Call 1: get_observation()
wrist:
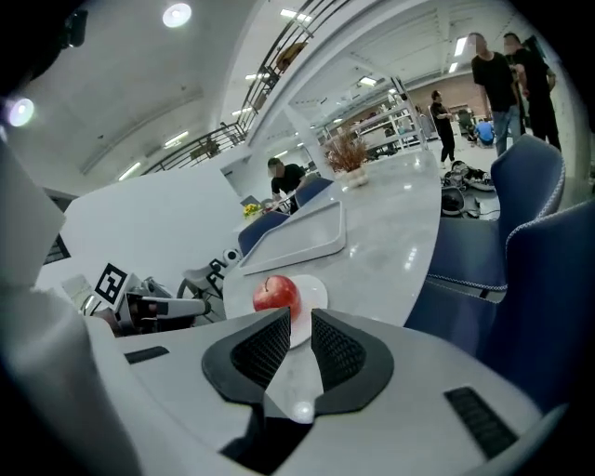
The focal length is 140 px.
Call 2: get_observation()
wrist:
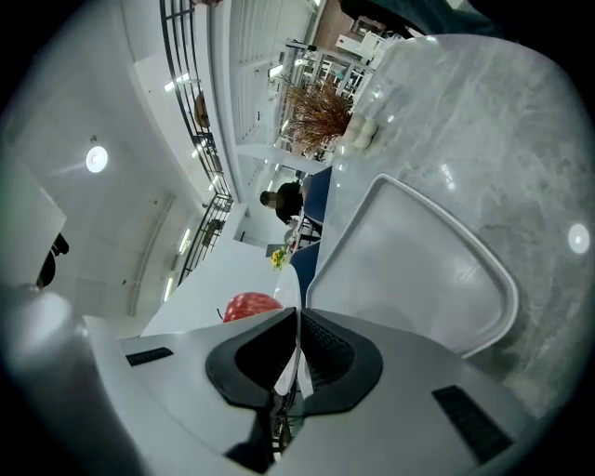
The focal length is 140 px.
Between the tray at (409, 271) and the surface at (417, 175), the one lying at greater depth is the surface at (417, 175).
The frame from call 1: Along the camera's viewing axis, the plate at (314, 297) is 23 centimeters out.
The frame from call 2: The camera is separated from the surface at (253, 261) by 286 centimeters.
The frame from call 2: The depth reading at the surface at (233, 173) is 335 centimeters.
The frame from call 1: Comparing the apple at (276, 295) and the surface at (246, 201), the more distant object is the surface at (246, 201).
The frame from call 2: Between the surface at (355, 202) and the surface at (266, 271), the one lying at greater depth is the surface at (266, 271).
